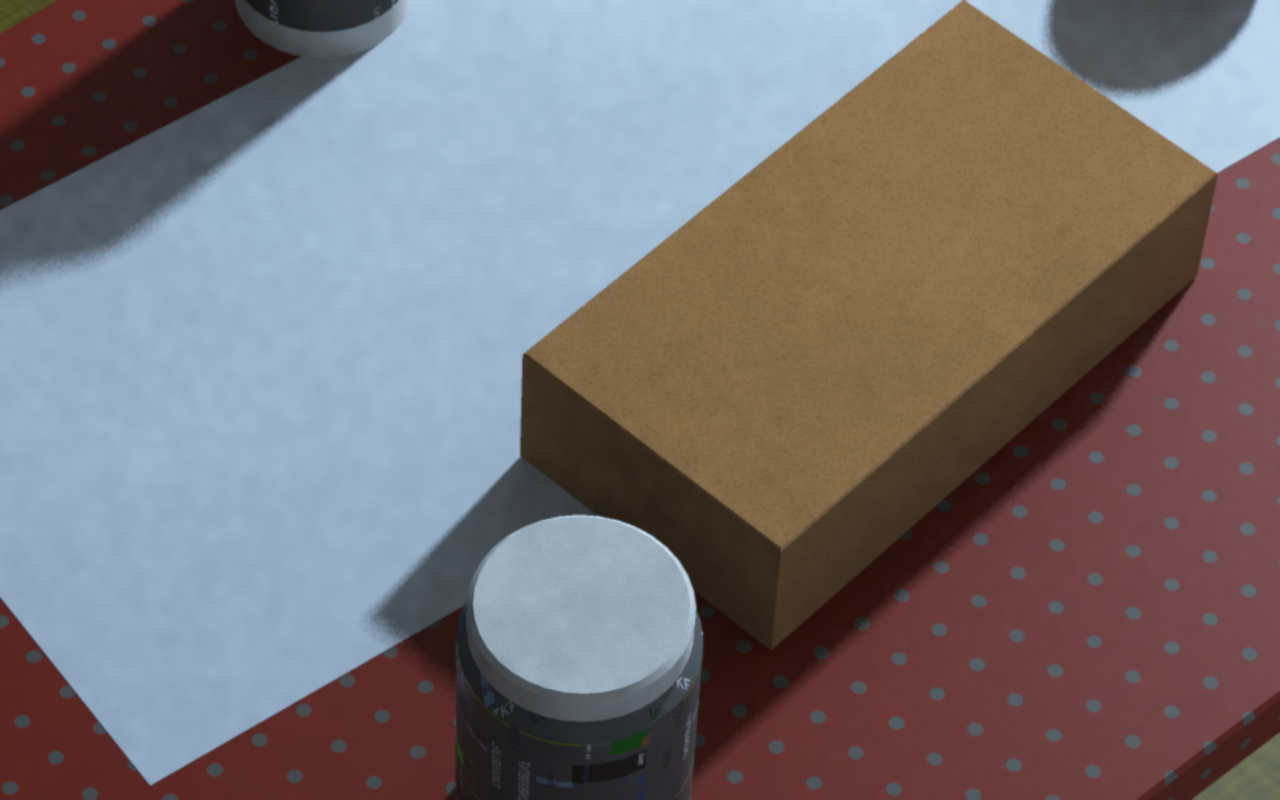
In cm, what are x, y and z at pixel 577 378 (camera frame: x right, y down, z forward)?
(-2.2, -0.8, 164.9)

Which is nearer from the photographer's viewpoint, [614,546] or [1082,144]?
[614,546]

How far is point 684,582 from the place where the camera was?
1515 millimetres

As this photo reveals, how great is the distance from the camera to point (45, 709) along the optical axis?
162.8cm

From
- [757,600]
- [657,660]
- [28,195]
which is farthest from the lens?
[28,195]

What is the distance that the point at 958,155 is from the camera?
1719 millimetres

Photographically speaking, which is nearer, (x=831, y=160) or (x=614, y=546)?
(x=614, y=546)

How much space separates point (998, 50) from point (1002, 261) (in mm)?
103

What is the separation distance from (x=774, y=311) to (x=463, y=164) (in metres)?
0.175

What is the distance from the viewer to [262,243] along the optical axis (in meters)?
1.761

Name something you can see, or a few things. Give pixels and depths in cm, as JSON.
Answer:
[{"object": "jar", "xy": [577, 667], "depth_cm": 149.3}]

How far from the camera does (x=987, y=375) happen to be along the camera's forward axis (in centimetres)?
165.9

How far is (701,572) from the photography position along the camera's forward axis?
1656 mm

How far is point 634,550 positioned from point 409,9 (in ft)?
1.260

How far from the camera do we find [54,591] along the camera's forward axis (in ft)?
5.443

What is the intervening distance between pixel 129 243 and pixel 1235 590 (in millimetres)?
432

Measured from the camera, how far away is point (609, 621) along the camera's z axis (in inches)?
59.24

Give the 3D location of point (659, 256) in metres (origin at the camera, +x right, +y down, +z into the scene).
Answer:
(0.007, -0.052, 1.685)
